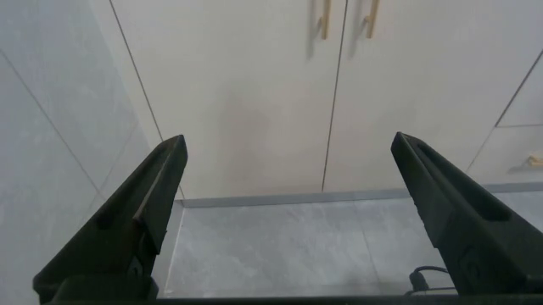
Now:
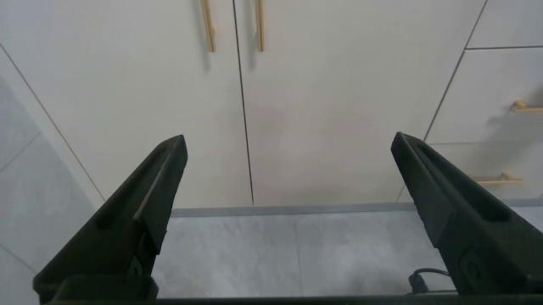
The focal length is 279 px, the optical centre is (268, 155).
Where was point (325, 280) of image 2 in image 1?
[395, 260]
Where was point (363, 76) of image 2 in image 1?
[450, 64]
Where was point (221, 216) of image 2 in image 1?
[283, 205]
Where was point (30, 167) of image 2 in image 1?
[134, 156]
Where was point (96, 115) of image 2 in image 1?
[198, 105]
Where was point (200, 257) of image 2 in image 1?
[271, 243]
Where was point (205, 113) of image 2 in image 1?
[301, 101]
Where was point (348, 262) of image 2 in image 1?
[412, 243]
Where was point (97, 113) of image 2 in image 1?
[200, 103]
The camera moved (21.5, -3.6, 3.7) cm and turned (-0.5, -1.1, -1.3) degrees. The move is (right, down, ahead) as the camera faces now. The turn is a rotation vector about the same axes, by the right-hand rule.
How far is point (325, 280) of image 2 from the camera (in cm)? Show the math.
Match in image 1: (395, 260)
Lens distortion: small
With the camera's turn undone = (395, 260) rotated by (0.5, 1.1, 1.3) degrees = (399, 261)
Parallax in x = 399 - 325 = 74 px
Pixels from centre = 399 - 268 = 131 px
Depth = (focal length × move right - pixels from centre × move ahead) / parallax = (279 × 21.5 - 131 × 3.7) / 74 = (5998.5 - 484.7) / 74 = 5513.8 / 74 = 74.5 cm
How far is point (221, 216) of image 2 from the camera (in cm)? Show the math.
Match in image 1: (283, 205)
Lens distortion: small
With the camera's turn undone = (283, 205) rotated by (0.5, 1.1, 1.3) degrees = (287, 203)
Parallax in x = 287 - 221 = 66 px
Pixels from centre = 287 - 268 = 19 px
Depth = (focal length × move right - pixels from centre × move ahead) / parallax = (279 × 21.5 - 19 × 3.7) / 66 = (5998.5 - 70.3) / 66 = 5928.2 / 66 = 89.8 cm
